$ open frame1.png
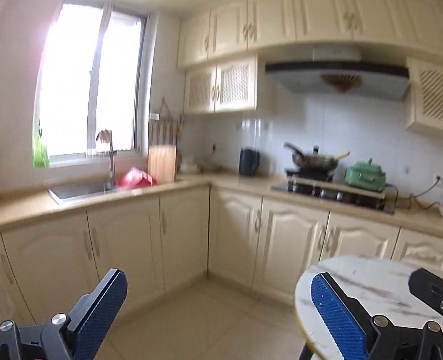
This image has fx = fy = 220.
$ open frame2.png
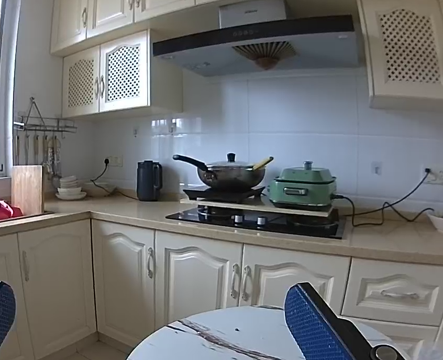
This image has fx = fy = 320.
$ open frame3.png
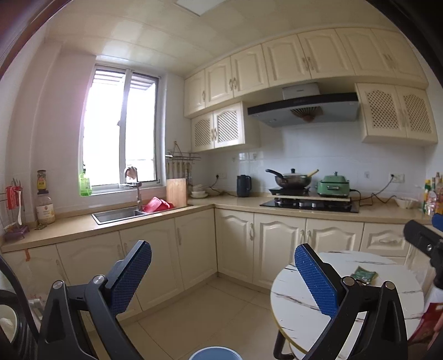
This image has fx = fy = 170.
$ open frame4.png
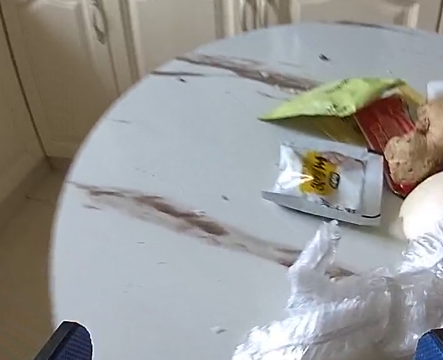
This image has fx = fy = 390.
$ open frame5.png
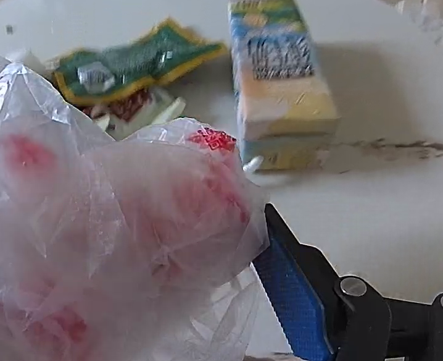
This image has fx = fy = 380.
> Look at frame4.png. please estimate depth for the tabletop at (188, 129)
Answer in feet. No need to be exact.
The tabletop at (188, 129) sits about 1 ft away.
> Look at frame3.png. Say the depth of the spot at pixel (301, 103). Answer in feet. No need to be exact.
It's 4 ft away.
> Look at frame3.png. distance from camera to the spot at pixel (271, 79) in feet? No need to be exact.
Approximately 4 ft.
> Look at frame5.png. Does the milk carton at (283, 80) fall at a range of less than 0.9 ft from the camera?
Yes
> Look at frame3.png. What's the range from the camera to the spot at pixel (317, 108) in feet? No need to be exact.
4 ft.
